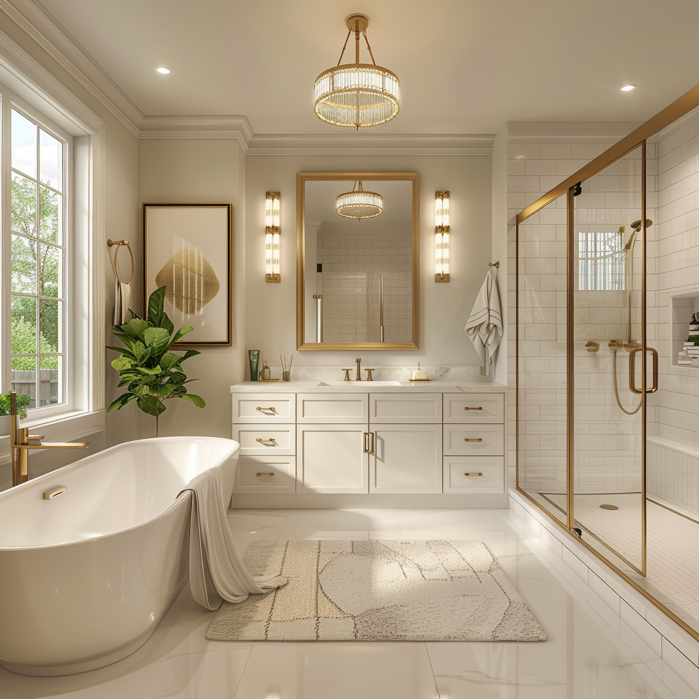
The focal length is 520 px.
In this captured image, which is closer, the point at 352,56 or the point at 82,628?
the point at 82,628

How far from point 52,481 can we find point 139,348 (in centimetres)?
114

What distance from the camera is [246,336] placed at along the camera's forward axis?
13.4ft

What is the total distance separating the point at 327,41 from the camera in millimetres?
2775

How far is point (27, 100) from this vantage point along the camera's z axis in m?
2.73

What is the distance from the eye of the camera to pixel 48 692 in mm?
1699

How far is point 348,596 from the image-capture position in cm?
239

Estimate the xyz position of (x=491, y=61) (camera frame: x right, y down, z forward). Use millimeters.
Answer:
(811, -1647, 2969)

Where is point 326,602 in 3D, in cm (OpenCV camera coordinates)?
(-10, 114, 233)

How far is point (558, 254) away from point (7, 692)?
3095 mm

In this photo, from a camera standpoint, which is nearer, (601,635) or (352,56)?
(601,635)

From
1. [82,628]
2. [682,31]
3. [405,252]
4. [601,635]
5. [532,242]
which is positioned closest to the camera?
[82,628]

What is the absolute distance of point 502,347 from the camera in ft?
12.5

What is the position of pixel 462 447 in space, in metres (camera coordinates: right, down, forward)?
(0.79, 0.68, 3.62)

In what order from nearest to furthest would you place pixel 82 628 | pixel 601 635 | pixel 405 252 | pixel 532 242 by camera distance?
pixel 82 628
pixel 601 635
pixel 532 242
pixel 405 252

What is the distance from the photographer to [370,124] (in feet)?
8.71

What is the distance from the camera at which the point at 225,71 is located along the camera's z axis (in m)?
3.08

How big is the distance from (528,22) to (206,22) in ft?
5.32

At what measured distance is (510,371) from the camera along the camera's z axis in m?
3.66

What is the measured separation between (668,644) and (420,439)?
196 cm

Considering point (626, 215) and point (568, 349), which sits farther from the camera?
point (568, 349)

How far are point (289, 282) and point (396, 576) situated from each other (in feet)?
7.69

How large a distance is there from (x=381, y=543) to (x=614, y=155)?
2.33 m
